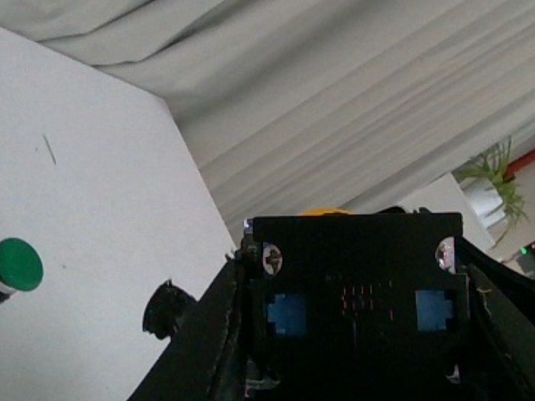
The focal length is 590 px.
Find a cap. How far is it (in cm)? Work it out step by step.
Location: (18, 266)
Endpoints: (19, 238), (19, 290)
Apparent size = 290 - 238 = 52 px
Real size ~ 3.4 cm
Distance = focal length * real size / apparent size = 590 * 3.4 / 52 = 38.6 cm
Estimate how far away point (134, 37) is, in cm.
75.6
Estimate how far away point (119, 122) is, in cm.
78.6
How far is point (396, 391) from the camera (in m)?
0.083
